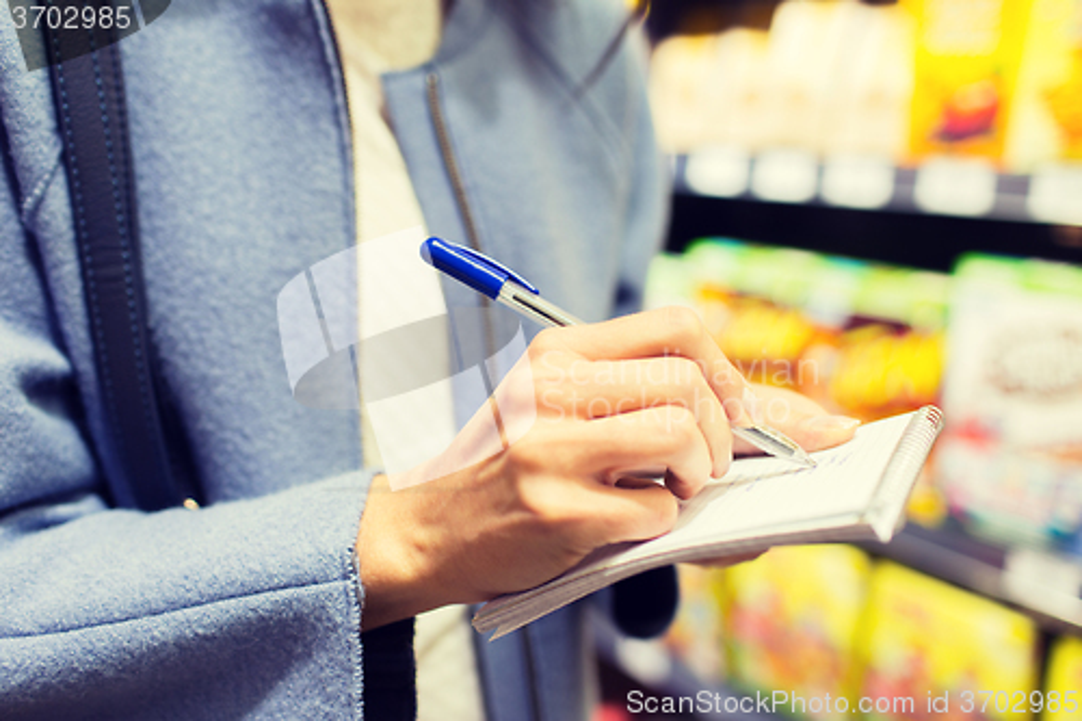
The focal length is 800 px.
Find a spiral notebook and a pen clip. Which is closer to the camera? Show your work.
Spiral notebook: pixel (756, 514), depth: about 20.8 cm
Pen clip: pixel (470, 267), depth: about 23.2 cm
Comparison: 20.8 < 23.2
Closer to the camera: spiral notebook
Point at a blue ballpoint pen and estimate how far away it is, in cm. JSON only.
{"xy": [559, 317], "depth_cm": 23.4}
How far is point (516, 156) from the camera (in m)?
0.344
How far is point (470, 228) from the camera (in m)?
0.326
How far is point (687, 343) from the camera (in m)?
0.215
